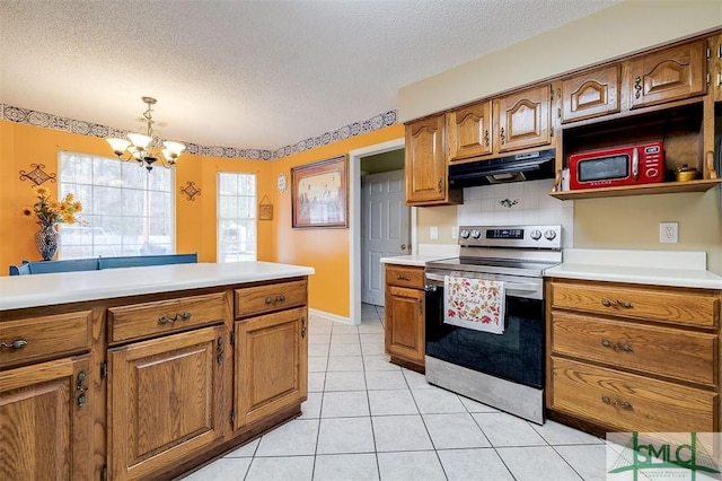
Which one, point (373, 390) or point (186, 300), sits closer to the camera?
point (186, 300)

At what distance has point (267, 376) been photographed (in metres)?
1.73

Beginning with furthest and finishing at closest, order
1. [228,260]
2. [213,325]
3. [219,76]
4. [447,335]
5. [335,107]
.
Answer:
1. [228,260]
2. [335,107]
3. [219,76]
4. [447,335]
5. [213,325]

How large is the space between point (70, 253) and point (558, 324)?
16.0 ft

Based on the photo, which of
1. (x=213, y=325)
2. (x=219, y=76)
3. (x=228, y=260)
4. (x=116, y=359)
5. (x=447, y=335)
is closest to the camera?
(x=116, y=359)

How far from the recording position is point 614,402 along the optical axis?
1.66 meters

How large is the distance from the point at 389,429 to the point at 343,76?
8.48 feet

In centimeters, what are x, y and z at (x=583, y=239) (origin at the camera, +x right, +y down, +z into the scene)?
(150, 0, 217)

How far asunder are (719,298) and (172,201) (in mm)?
5239

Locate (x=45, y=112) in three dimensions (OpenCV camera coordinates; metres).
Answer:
(-3.40, -1.38, 3.48)

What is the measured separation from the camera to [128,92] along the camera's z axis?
2.93m

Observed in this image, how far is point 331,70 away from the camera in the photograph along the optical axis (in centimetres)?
258

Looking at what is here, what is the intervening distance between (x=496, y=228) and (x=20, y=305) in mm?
2627

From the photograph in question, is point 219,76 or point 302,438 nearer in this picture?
point 302,438

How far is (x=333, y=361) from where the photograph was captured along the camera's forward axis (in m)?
2.80

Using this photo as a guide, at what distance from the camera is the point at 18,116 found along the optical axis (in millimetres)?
3359

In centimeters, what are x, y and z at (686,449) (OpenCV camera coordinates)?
(150, 96, 148)

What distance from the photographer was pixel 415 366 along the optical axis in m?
2.60

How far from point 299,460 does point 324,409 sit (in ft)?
1.51

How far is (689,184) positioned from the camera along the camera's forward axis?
1618 mm

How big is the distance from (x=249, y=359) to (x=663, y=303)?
204 cm

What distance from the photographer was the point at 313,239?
4473mm

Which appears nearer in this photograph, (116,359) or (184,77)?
(116,359)
